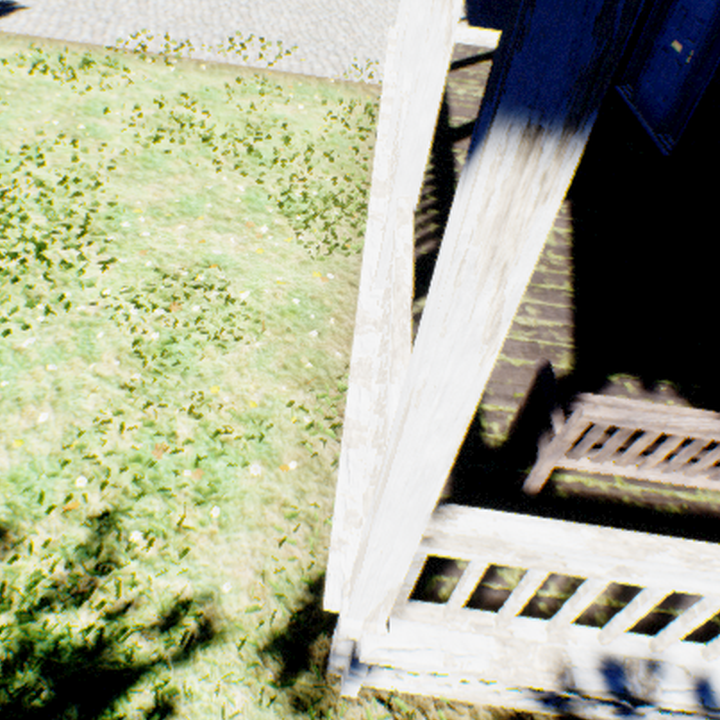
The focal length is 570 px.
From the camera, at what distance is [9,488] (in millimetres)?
4381

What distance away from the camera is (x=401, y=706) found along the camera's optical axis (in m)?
3.85

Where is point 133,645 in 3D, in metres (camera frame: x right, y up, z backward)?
(-1.42, -1.75, -3.79)

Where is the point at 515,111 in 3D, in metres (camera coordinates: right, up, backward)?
(0.30, 0.49, -1.07)

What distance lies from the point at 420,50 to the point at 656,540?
2.82 m

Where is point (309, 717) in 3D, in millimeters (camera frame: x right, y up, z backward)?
(-310, -2106, -3750)

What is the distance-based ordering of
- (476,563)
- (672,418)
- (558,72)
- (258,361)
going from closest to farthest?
1. (558,72)
2. (476,563)
3. (672,418)
4. (258,361)

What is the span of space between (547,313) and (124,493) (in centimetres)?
375

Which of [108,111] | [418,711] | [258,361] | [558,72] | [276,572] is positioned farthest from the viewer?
[108,111]

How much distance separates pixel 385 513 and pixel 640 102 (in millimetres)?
8823

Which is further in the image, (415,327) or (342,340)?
(342,340)

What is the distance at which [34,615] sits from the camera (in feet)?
12.5

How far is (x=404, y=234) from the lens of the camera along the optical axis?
366cm

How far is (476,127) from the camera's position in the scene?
1.26m

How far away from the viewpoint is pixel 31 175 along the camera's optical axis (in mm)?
7076

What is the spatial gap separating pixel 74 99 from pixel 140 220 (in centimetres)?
377

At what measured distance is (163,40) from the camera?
431 inches

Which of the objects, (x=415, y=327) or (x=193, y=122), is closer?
(x=415, y=327)

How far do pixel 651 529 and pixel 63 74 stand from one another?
35.4 feet

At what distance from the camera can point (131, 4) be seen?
12.3 meters

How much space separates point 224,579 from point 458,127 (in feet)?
20.0

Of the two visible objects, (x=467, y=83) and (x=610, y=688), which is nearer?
(x=610, y=688)

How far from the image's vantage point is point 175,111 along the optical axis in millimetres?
8843
